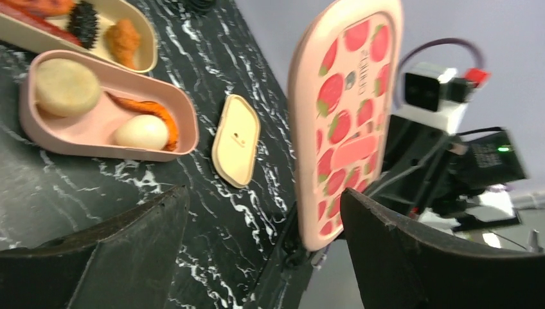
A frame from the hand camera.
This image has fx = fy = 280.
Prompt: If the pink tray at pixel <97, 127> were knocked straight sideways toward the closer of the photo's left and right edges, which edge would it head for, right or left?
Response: left

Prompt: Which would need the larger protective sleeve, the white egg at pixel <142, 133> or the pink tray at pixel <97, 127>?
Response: the pink tray

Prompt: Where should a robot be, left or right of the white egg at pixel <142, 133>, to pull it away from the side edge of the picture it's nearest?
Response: right

